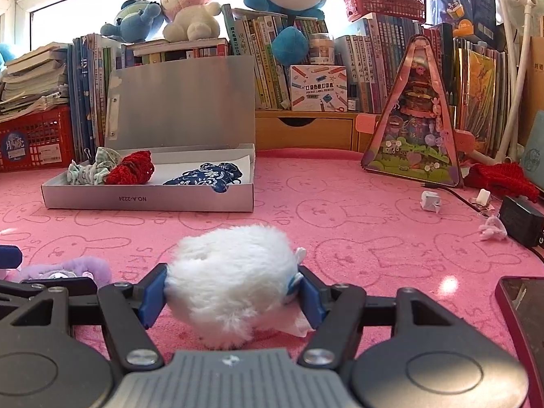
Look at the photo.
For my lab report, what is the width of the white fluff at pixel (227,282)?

around 56 mm

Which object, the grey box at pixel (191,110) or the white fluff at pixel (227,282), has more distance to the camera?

the grey box

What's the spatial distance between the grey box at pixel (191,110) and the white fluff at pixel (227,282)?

around 517 mm

